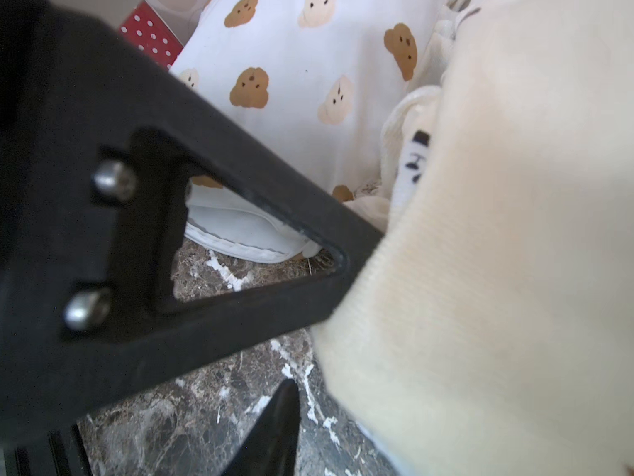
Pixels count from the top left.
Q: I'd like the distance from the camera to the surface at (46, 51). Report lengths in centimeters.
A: 4.5 centimeters.
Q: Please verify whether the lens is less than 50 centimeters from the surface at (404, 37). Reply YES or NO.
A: YES.
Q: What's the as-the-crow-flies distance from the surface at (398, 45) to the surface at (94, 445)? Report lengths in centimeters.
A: 38.3 centimeters.
